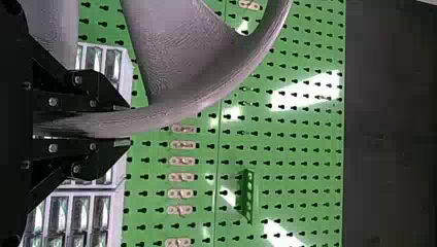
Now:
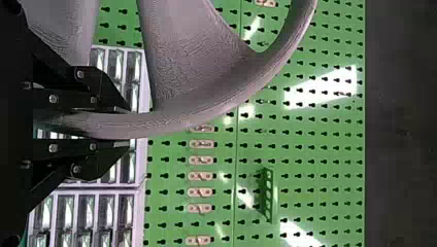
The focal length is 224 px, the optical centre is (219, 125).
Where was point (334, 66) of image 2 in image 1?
[315, 70]
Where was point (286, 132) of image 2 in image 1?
[267, 134]
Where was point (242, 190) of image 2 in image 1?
[224, 192]
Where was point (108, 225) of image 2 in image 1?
[82, 228]
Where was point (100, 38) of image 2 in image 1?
[79, 34]
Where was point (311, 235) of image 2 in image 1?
[291, 235]
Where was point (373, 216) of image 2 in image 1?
[352, 217]
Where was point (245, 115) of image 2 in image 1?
[228, 117]
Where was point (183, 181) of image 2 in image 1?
[164, 182]
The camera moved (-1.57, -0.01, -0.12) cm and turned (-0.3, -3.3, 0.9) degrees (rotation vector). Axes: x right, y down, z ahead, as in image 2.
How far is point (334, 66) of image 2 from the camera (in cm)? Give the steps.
Match in image 1: (315, 70)
Lens distortion: small
Without the rotation = (315, 70) rotated by (0.3, 3.3, -0.9) degrees = (330, 66)
Shift in x = 330 - 334 = -4 px, too small to triangulate
Depth ≈ 80.3 cm
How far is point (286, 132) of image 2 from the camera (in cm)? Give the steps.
Match in image 1: (267, 134)
Lens distortion: small
Without the rotation = (267, 134) rotated by (0.3, 3.3, -0.9) degrees = (281, 132)
Shift in x = 281 - 286 = -5 px, too small to triangulate
Depth ≈ 76.2 cm
